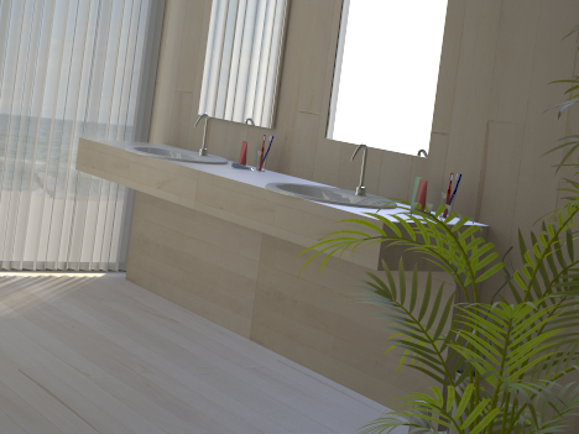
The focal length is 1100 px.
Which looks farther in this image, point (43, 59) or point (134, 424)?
point (43, 59)

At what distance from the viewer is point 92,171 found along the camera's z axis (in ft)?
18.7

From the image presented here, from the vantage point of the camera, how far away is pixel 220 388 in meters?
4.38

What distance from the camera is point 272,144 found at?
535 centimetres

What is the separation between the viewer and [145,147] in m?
5.63

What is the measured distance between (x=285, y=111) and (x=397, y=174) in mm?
834

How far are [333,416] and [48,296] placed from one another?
72.5 inches

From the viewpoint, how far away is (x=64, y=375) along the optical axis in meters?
4.22

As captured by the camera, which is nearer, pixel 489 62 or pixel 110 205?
pixel 489 62

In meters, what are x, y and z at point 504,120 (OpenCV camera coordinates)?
(0.80, -0.37, 4.23)

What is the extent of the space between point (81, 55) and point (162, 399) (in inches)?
93.7

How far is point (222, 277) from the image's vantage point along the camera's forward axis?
5423 millimetres

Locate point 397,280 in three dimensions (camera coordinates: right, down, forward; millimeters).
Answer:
(419, 240, 4466)

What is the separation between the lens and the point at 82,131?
5903mm

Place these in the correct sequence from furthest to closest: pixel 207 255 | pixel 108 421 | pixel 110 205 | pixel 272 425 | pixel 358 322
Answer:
pixel 110 205 > pixel 207 255 > pixel 358 322 > pixel 272 425 > pixel 108 421

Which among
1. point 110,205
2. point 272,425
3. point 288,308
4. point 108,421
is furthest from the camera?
point 110,205

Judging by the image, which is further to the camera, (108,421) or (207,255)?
(207,255)

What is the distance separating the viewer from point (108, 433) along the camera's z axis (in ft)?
12.1

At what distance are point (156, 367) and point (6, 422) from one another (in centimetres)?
99

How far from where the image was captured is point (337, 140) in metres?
4.98

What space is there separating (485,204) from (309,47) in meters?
1.29

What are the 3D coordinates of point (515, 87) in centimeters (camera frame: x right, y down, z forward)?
(84, -49, 419)

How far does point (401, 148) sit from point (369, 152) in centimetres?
19
